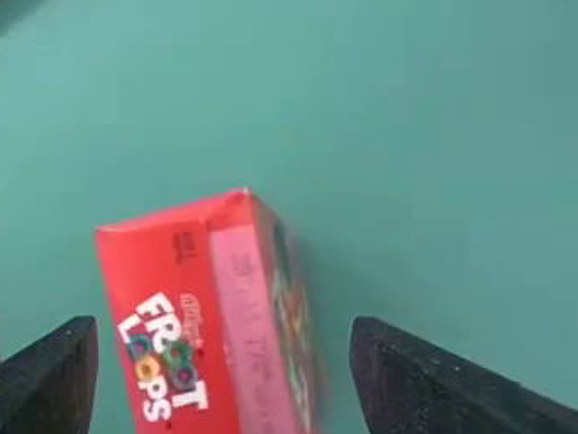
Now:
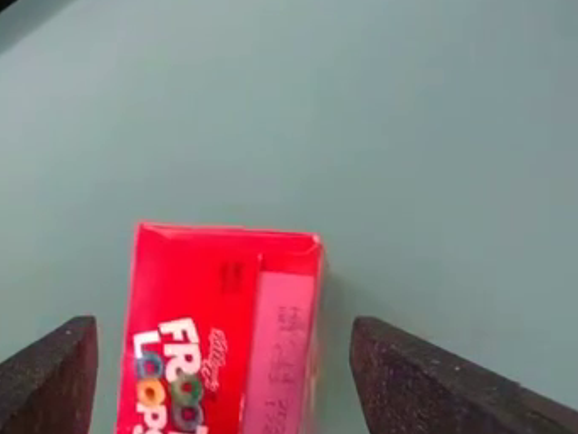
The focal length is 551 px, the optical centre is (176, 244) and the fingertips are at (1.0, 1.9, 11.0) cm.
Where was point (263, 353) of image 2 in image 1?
[230, 300]
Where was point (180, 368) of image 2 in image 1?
[165, 338]
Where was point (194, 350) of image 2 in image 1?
[171, 318]
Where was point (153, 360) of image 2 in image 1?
[140, 340]
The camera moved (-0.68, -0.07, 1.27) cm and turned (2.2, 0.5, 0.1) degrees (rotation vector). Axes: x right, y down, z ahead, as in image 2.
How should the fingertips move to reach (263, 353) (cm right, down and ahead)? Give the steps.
Same point in image 1: (230, 300)
Lens distortion: small
With the camera's turn undone = (230, 300) rotated by (-2.2, -0.5, -0.1) degrees = (226, 321)
Shift in x = 226 - 263 = -37 px
Pixels from centre = 226 - 176 = 50 px
Depth = (focal length * move right - pixels from centre * move ahead) / shift = (551 * (-0.68) - 50 * 1.27) / (-37) = (-374.68 - 63.5) / (-37) = -438.18 / (-37) = 11.8 cm
Right of the camera = (x - centre x) * depth / focal length = (263 - 176) * 11.8 / 551 = 1.9 cm
Down from the camera = (y - centre y) * depth / focal length = (353 - 244) * 11.8 / 551 = 2.3 cm
Offset = (right, down, depth) - fingertips = (1.9, 2.3, 11.8) - (1.0, 1.9, 11.0) = (0.9, 0.4, 0.8) cm
Between the fingers? maybe
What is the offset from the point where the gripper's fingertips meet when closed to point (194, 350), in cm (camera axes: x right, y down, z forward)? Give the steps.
Same point in image 1: (171, 318)
Lens distortion: small
With the camera's turn undone = (171, 318) rotated by (-2.2, -0.5, -0.1) degrees = (166, 340)
Shift in x = 166 - 194 = -28 px
Pixels from centre = 166 - 176 = -10 px
Depth = (focal length * move right - pixels from centre * move ahead) / shift = (551 * (-0.68) - (-10) * 1.27) / (-28) = (-374.68 - (-12.7)) / (-28) = -361.98 / (-28) = 12.9 cm
Right of the camera = (x - centre x) * depth / focal length = (194 - 176) * 12.9 / 551 = 0.4 cm
Down from the camera = (y - centre y) * depth / focal length = (350 - 244) * 12.9 / 551 = 2.5 cm
Offset = (right, down, depth) - fingertips = (0.4, 2.5, 12.9) - (1.0, 1.9, 11.0) = (-0.6, 0.6, 1.9) cm
Between the fingers? no
